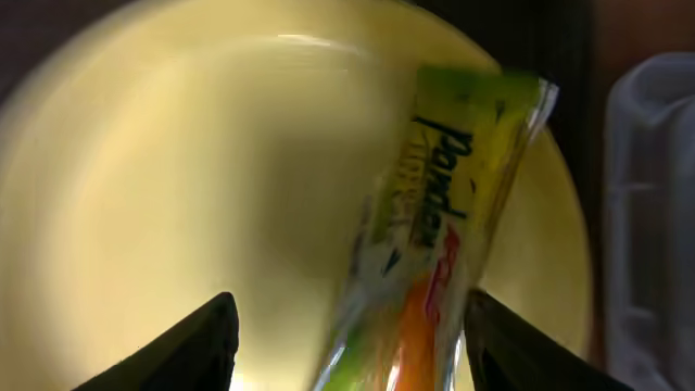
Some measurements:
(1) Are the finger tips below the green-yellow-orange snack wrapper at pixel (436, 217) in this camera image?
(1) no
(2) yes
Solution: (2)
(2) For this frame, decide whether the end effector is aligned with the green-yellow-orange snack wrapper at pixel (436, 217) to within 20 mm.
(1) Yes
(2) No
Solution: (2)
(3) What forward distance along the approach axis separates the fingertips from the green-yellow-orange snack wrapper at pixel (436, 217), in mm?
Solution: 19 mm
